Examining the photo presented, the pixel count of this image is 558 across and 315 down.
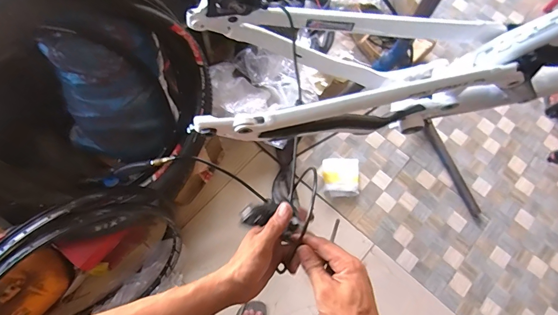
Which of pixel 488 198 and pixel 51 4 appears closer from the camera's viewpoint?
pixel 51 4

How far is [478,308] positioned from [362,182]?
61.9 cm

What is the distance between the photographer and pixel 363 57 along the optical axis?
5.634 feet

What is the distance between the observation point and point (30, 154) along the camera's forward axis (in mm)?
1010

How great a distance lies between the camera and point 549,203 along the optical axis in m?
1.492

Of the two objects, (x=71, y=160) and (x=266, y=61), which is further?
(x=266, y=61)

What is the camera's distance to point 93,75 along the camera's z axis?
0.961 metres

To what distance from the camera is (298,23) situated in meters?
0.539

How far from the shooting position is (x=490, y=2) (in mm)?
1927

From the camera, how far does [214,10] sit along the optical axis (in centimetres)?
49.5

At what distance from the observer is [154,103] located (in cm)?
109.3

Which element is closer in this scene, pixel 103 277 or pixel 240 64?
pixel 103 277

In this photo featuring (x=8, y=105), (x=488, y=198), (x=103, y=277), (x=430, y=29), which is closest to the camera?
(x=430, y=29)

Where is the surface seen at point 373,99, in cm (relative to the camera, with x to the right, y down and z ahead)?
(13.5, -8.3, 51.7)

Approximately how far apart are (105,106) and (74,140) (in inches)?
6.70

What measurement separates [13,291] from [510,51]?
51.13 inches

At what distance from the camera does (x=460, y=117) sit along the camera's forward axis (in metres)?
1.616

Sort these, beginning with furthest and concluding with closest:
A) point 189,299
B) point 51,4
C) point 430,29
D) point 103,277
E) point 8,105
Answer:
point 103,277, point 8,105, point 51,4, point 430,29, point 189,299

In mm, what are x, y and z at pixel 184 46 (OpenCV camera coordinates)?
(-271, -316, 1029)

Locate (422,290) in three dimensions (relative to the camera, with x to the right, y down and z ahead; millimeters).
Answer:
(522, 486, 1314)

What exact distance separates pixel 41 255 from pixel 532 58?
126.7 cm

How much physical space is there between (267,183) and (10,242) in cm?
90.4

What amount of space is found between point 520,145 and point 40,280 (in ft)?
6.211
